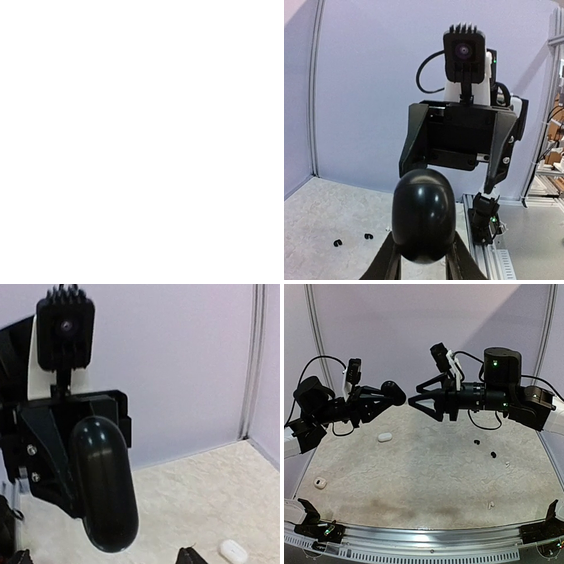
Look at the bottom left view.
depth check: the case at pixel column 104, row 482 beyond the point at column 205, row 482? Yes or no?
No.

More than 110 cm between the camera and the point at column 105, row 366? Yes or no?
No.

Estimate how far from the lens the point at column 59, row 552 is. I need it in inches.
21.2 in.

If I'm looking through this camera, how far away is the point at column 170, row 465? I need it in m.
0.786 m.

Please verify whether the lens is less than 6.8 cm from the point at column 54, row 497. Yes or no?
No.

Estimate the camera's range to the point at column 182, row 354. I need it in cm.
71.3 cm.

